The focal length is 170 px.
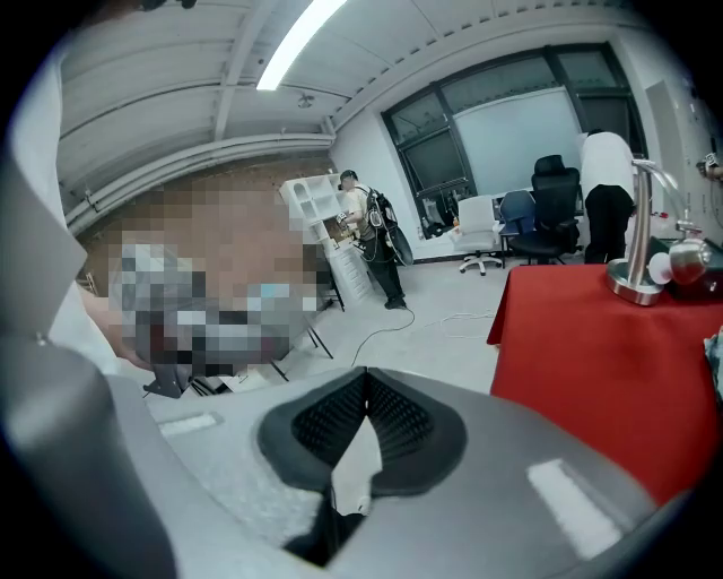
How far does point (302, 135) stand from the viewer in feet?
6.116

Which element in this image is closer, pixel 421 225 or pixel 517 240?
pixel 517 240

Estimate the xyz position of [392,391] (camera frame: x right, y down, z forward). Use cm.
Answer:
(1.5, 5.9, 8.4)

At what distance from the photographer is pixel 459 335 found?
119.3 cm

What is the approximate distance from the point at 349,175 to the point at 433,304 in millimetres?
1705

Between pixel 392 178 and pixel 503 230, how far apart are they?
168.9cm

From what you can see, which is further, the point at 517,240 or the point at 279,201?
the point at 279,201

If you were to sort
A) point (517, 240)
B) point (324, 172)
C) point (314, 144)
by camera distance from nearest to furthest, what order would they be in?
point (517, 240) < point (314, 144) < point (324, 172)

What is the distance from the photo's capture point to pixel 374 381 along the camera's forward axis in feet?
0.317

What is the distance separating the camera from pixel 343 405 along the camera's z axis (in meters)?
0.082

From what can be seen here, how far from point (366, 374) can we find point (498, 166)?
280.4 cm

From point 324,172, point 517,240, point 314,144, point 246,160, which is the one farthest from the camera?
point 324,172

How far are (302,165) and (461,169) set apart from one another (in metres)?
2.407

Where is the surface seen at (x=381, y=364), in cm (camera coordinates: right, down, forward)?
(11.9, 62.9, 125.8)

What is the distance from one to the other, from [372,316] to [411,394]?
6.243 feet

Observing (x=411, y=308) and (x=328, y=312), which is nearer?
(x=411, y=308)

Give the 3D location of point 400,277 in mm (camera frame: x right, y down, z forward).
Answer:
(537, -103, 2628)

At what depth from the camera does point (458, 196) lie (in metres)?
2.186

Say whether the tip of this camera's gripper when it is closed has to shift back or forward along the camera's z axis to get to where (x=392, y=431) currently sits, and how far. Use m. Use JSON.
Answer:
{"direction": "back", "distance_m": 0.028}

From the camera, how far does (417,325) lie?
1508 mm

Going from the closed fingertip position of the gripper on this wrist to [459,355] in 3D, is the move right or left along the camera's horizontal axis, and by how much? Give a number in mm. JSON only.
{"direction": "right", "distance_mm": 646}

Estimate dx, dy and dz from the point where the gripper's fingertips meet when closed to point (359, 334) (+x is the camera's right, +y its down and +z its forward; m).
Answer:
(-0.058, 0.466, 1.624)

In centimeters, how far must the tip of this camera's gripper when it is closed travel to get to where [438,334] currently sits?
137.9

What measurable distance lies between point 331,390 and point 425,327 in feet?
4.912

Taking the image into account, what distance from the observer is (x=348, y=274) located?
7.296 ft

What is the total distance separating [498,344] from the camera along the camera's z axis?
1.709 ft

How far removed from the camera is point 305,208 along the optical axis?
2158mm
